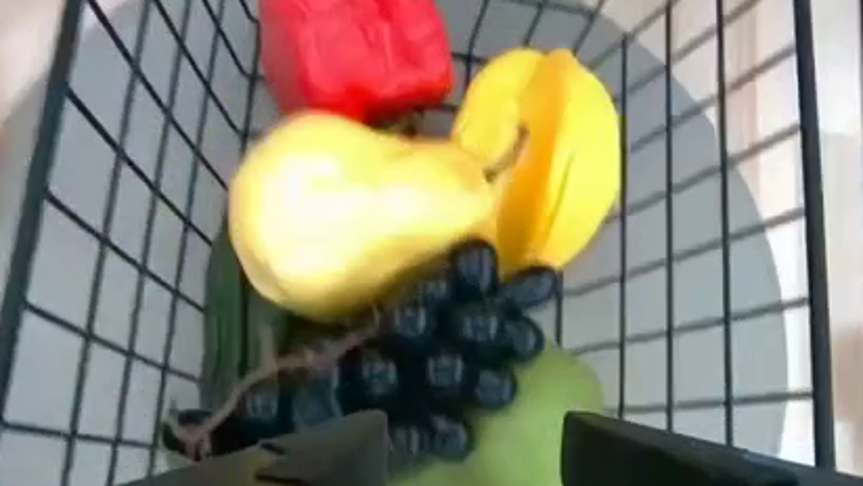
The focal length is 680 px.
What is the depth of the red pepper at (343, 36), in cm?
25.4
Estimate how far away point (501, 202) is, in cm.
26.8
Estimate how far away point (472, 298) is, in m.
0.22
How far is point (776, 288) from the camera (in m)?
0.34
